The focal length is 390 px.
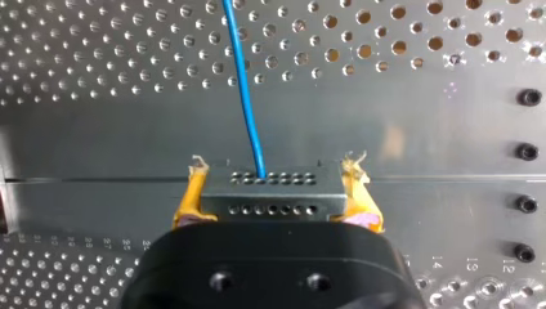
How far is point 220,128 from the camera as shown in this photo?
0.928 feet

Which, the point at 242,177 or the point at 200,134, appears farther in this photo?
the point at 200,134

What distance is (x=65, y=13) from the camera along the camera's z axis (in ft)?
1.03

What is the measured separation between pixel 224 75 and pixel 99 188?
0.486 feet

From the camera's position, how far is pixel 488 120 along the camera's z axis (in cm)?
23.2

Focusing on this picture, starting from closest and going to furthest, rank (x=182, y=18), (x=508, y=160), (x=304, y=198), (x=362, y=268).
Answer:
(x=362, y=268) < (x=304, y=198) < (x=508, y=160) < (x=182, y=18)

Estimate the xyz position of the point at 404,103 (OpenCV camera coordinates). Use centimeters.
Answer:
(8.2, -3.9, 24.5)

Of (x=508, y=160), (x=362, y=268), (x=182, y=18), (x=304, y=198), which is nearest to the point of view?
(x=362, y=268)

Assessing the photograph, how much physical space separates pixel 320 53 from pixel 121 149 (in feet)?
0.57

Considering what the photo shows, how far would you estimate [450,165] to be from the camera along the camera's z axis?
0.24 metres

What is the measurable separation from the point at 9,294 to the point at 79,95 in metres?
0.22

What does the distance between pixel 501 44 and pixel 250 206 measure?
0.20m

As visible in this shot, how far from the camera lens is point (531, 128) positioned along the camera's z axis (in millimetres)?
225

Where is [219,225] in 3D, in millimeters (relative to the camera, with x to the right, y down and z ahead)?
(-13, 14, 88)

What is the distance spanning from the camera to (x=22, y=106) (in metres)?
0.34

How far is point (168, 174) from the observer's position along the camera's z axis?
11.95 inches

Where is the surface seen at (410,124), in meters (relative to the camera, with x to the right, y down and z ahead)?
(0.086, -0.026, 0.246)

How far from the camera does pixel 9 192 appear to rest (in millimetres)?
361

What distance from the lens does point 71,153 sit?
33.1 cm

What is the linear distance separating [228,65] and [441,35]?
139 mm

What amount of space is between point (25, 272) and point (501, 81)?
1.391 feet

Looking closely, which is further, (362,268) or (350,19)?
(350,19)

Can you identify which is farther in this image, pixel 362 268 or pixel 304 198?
pixel 304 198
